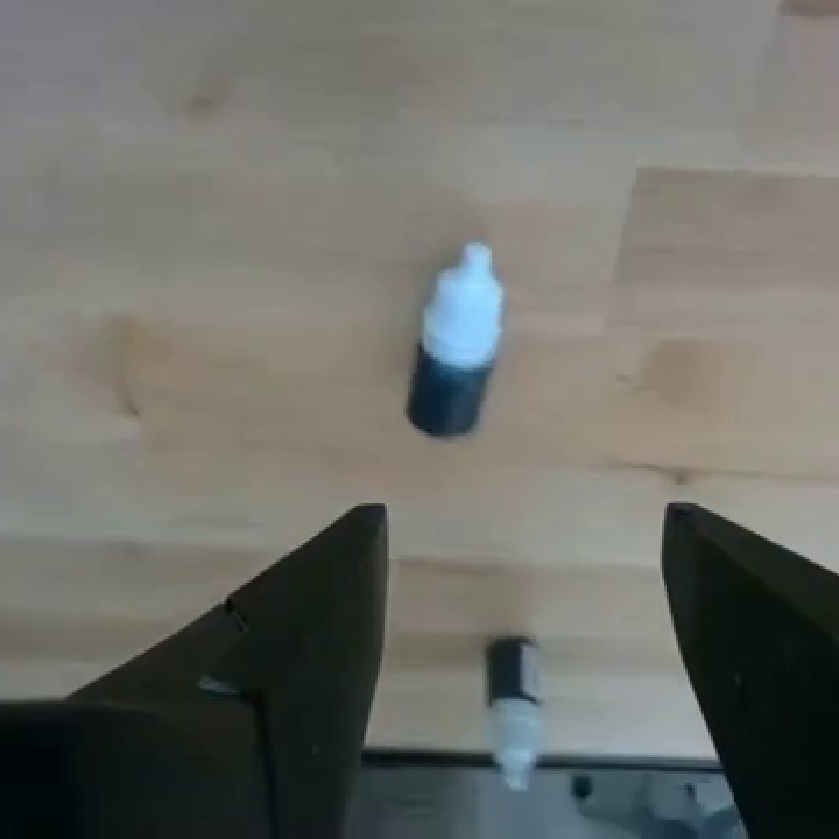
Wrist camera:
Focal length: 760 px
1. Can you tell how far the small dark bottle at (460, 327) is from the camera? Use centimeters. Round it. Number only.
17
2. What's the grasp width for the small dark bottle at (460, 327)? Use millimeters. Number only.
17
